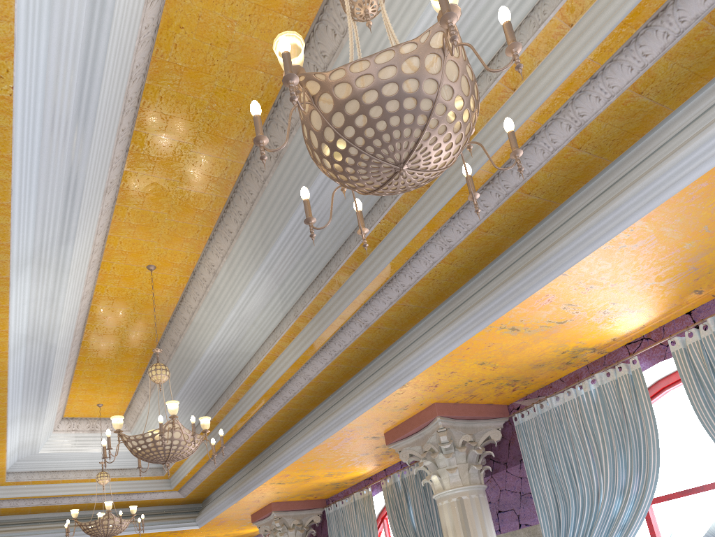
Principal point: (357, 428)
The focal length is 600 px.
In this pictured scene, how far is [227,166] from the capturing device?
4937 millimetres

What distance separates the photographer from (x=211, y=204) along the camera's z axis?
211 inches

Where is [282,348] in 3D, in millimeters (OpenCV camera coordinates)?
(-811, -873, 6457)

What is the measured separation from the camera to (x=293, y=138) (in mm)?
4470

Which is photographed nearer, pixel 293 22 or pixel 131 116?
pixel 293 22

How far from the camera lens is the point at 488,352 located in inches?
207

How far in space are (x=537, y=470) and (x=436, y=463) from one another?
1.08 metres

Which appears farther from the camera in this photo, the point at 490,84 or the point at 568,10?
the point at 490,84

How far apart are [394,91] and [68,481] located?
31.7ft

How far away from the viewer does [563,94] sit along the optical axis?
11.2 ft

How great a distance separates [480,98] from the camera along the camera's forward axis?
3.62 meters

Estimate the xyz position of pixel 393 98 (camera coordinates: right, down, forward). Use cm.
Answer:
(12, -113, 205)

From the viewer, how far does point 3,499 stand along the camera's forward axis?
381 inches

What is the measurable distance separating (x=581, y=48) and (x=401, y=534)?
645cm

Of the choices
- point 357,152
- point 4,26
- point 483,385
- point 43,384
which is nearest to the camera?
point 357,152

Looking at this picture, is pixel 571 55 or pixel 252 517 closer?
pixel 571 55

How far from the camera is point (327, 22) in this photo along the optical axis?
3788 mm

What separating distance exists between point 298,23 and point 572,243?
227 centimetres

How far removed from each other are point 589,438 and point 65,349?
575 centimetres

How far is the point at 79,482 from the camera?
10160 millimetres

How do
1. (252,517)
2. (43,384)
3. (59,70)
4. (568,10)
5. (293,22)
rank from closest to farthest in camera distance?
(568,10)
(59,70)
(293,22)
(43,384)
(252,517)

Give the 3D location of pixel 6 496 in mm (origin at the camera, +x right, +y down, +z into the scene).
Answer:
(-5648, 1071, 9625)

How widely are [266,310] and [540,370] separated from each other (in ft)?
9.40
